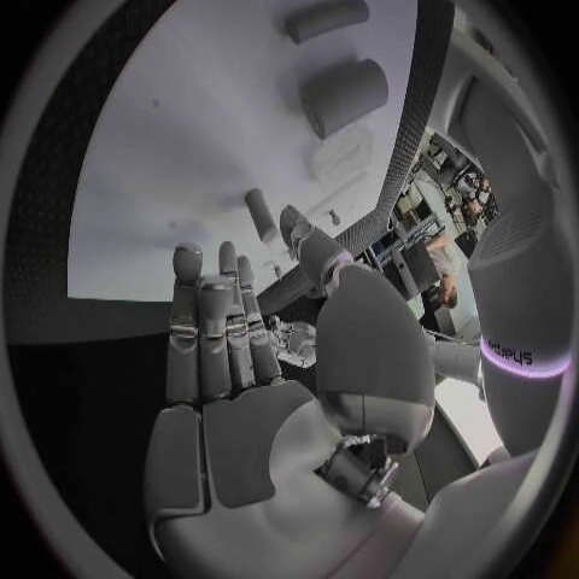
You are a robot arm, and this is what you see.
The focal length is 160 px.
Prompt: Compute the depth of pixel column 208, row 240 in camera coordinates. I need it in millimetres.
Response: approx. 159 millimetres

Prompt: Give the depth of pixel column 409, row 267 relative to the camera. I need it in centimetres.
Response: approx. 111.0 centimetres

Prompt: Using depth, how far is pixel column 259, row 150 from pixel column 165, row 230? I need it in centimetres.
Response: approx. 9.6 centimetres

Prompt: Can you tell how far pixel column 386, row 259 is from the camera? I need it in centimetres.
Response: approx. 119.7 centimetres

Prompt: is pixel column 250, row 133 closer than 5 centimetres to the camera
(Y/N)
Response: N

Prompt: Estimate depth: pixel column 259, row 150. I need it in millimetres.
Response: approx. 108 millimetres

